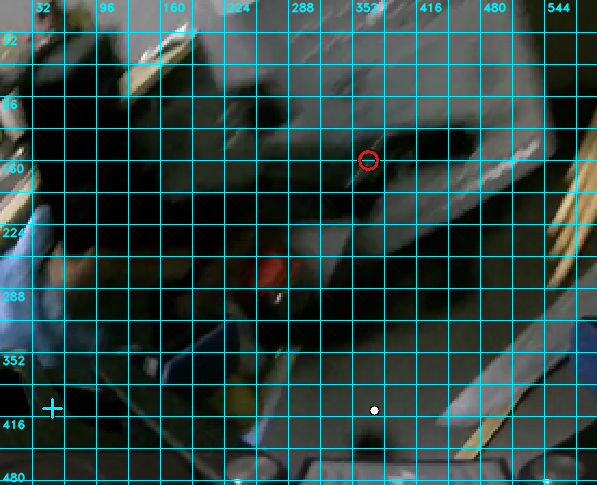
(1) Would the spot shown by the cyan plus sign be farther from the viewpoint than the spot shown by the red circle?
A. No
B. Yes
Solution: A.
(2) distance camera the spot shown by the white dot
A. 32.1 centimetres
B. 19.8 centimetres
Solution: B.
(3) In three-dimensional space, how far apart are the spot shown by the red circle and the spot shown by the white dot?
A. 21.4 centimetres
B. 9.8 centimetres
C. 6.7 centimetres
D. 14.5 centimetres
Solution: B.
